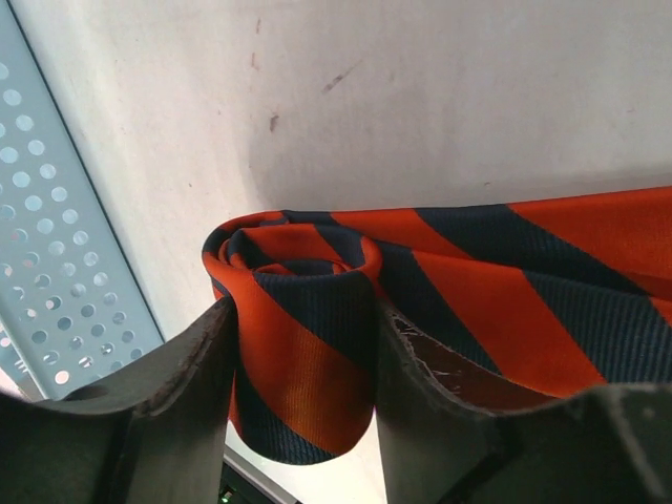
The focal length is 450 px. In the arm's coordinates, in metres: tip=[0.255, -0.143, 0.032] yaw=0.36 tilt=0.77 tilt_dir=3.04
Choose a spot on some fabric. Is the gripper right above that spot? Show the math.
Fabric: pixel (585, 291)
Going straight down, the gripper lands at: (349, 273)
Error right in the image: about 0.073 m
Error up in the image: about 0.035 m (measured in the arm's xy plane; from this camera angle, the point appears below the landing spot)
Image right, in the arm's axes = (cos(yaw), sin(yaw)) = (cos(0.36), sin(0.36)) = (0.936, 0.352)
Image up, in the arm's axes = (-sin(yaw), cos(yaw)) = (-0.352, 0.936)
Move = error right * image right + error up * image up = 0.073 * (0.936, 0.352) + 0.035 * (-0.352, 0.936) = (0.056, 0.058) m
Goal = tip + move = (0.255, -0.143) + (0.056, 0.058) = (0.311, -0.085) m
Distance to move = sqrt(0.056^2 + 0.058^2) = 0.081 m
Lined up (within 0.02 m)? 0.081 >= 0.02, so no
